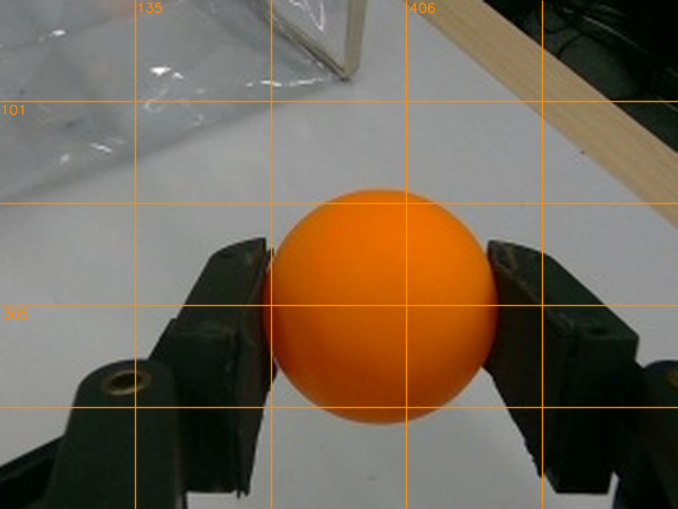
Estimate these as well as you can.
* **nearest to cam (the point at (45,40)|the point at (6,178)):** The point at (6,178)
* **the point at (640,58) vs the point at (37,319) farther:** The point at (640,58)
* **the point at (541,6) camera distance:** 66.0 inches
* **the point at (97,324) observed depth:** 9.1 inches
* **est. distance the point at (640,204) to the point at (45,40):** 14.1 inches
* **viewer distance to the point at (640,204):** 13.3 inches
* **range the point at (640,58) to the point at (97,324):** 69.8 inches
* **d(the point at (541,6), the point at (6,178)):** 68.8 inches
